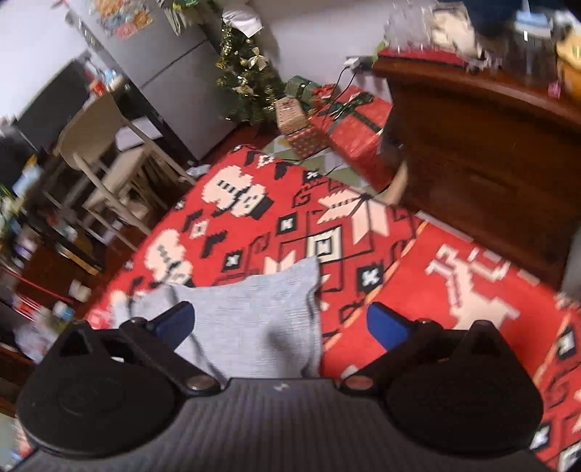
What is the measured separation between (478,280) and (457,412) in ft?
0.505

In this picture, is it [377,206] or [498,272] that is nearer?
[498,272]

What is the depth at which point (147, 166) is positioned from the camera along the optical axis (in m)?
1.415

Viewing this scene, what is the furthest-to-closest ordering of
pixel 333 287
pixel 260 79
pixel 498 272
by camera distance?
pixel 260 79, pixel 333 287, pixel 498 272

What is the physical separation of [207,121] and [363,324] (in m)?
1.559

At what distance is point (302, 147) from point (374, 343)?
102.1cm

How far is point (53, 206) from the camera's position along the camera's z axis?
1.336 m

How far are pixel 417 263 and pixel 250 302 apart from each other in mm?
142

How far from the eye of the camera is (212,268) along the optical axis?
283mm

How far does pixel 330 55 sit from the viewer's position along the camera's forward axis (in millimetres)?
907

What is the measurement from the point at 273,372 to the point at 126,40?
155.9cm

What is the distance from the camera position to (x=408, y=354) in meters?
0.065

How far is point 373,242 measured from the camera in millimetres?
212

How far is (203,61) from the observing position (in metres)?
1.243

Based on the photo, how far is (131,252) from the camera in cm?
139.9

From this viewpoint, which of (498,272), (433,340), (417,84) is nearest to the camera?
(433,340)

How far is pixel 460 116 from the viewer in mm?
376

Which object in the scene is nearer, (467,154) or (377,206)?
(377,206)

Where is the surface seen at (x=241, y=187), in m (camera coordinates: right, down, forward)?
(-0.050, -0.066, 0.339)

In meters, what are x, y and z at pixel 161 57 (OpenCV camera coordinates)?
(-0.633, -0.971, 1.097)

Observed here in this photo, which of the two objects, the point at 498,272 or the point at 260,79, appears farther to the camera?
the point at 260,79

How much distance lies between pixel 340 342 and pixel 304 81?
114.3 cm

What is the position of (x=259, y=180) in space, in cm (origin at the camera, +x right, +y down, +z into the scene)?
(-2.6, -7.2, 32.8)
